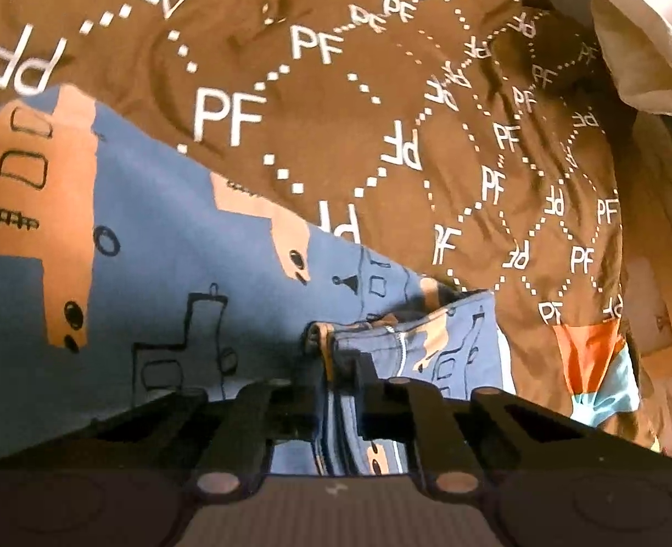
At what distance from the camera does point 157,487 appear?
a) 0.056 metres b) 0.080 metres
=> a)
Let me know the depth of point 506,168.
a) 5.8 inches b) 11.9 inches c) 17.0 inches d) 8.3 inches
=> b)
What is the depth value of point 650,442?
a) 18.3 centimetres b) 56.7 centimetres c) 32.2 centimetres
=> c)
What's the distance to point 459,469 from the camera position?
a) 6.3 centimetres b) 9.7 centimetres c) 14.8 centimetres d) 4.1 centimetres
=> a)
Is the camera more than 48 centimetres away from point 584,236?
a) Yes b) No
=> b)
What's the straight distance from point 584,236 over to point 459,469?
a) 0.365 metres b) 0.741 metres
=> a)
